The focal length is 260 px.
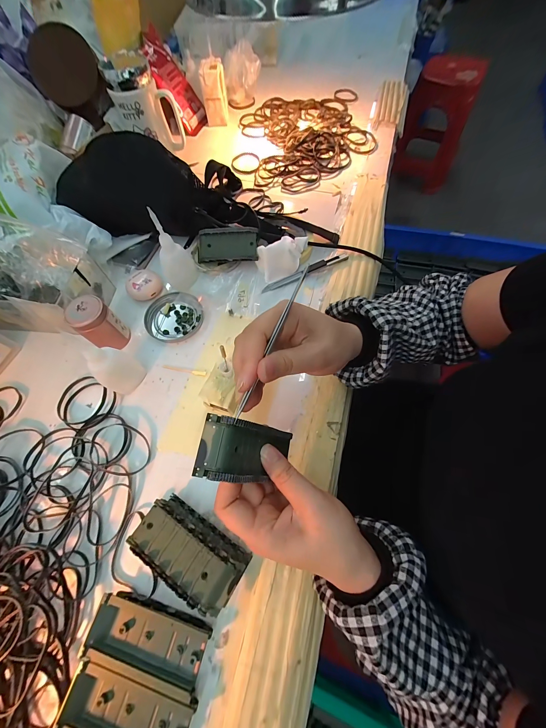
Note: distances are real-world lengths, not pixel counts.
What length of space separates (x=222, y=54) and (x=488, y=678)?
1023mm

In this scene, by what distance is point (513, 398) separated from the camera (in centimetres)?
36.4

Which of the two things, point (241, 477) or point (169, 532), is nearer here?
point (241, 477)

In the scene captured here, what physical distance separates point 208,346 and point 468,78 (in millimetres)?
1974

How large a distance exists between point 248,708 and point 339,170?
71.8 cm

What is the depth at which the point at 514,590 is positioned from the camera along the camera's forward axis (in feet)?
0.987

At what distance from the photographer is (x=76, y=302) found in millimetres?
305

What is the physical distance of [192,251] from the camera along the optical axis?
1.335 feet

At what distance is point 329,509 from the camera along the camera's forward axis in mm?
192

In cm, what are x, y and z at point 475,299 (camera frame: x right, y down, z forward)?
(23.2, -7.4, 29.8)

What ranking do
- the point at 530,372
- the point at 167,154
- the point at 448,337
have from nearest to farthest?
the point at 448,337, the point at 530,372, the point at 167,154

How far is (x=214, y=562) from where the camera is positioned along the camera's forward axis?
8.81 inches

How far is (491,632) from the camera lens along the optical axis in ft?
0.921

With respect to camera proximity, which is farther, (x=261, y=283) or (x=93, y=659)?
(x=261, y=283)

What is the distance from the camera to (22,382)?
338 millimetres

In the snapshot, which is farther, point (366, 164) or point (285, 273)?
point (366, 164)

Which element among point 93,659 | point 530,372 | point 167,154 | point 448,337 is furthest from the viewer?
point 167,154

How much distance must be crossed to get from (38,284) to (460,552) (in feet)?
2.090

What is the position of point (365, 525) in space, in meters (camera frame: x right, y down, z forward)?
(0.087, 0.152, 0.245)

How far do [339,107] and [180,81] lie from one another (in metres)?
0.348

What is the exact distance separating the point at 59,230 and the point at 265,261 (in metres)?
0.272

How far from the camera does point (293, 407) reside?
310 millimetres

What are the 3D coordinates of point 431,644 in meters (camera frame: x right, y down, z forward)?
(0.121, 0.214, 0.198)
